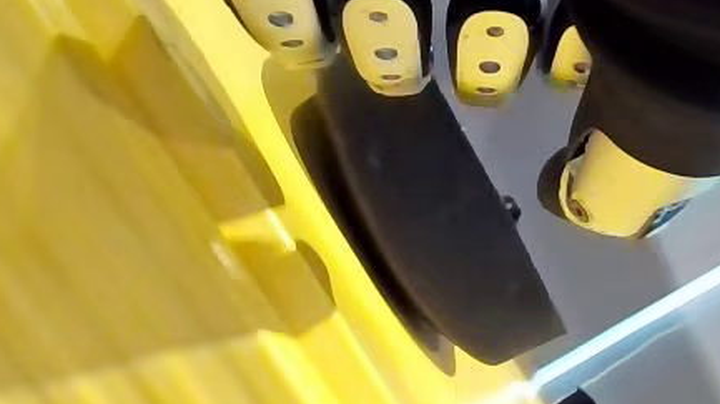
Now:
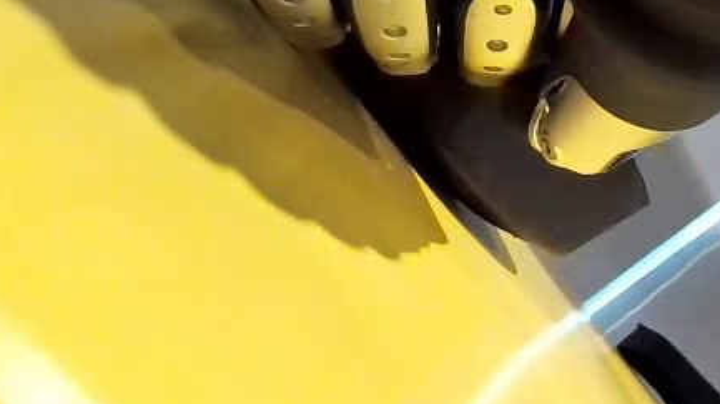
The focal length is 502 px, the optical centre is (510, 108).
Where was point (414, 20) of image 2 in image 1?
moved
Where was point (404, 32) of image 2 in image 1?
moved
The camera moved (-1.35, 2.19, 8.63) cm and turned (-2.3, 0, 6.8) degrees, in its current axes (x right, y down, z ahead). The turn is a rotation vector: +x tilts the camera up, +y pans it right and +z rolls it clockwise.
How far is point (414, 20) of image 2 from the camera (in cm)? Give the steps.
Match in image 1: it moved, so can't triangulate
Estimated depth ~ 10.3 cm
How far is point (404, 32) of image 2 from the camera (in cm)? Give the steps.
Match in image 1: it moved, so can't triangulate
Estimated depth ~ 10.7 cm
